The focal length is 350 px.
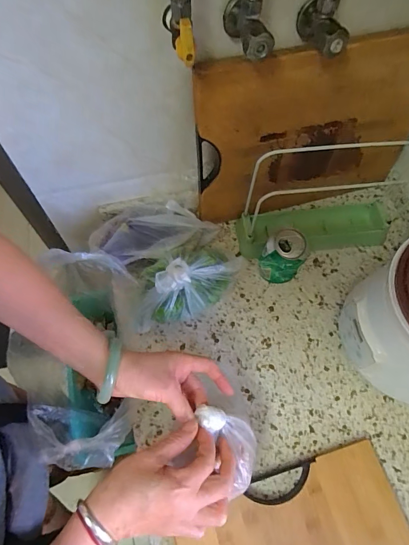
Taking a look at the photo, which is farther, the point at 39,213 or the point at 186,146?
the point at 39,213

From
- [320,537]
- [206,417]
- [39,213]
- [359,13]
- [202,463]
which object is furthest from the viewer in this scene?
[39,213]

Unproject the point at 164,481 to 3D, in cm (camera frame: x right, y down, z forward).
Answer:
(-3.6, 18.9, 31.2)

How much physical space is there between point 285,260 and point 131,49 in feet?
1.164

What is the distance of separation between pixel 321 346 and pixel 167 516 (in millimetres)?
363

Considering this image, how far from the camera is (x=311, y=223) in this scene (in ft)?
2.207

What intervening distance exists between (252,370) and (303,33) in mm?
484

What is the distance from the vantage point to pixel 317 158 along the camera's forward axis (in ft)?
1.887

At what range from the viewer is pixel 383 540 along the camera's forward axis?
1.439ft

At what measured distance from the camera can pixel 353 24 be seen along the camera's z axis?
20.26 inches

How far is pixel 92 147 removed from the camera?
53.2 centimetres

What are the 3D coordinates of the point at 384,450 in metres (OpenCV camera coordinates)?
(0.265, 0.261, 0.507)

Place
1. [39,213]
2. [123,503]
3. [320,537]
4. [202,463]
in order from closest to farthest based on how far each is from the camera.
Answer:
[123,503] → [202,463] → [320,537] → [39,213]

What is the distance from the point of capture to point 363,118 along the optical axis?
0.555m

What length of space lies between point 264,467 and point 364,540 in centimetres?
14.3

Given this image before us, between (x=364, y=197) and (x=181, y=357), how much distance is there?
1.803 ft

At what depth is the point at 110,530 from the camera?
0.300 m

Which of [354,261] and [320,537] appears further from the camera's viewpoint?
[354,261]

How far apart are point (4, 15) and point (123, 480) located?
0.479 meters

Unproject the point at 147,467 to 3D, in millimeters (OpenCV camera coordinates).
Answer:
(-53, 182, 323)

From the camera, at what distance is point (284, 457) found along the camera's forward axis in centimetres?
50.2

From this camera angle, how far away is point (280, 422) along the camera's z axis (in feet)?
1.718
